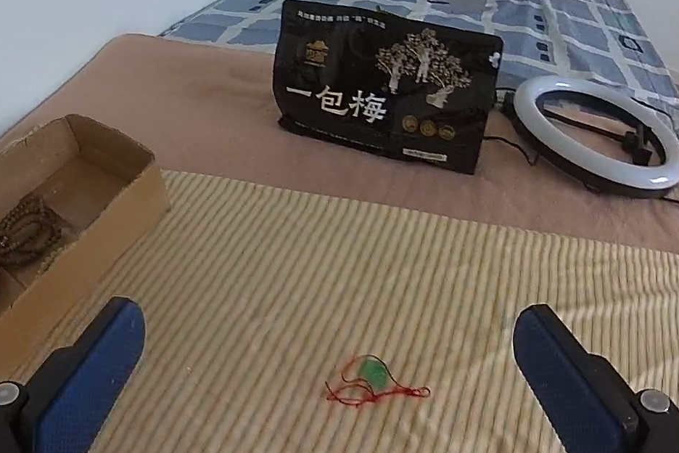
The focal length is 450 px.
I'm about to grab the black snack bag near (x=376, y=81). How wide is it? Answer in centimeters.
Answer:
14.6 cm
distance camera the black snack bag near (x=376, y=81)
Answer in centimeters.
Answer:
45.4 cm
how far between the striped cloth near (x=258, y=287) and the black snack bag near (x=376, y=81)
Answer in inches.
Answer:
9.4 in
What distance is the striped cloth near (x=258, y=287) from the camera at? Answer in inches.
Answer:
14.0 in
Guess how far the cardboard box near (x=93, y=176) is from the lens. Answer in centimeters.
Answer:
44.6 cm
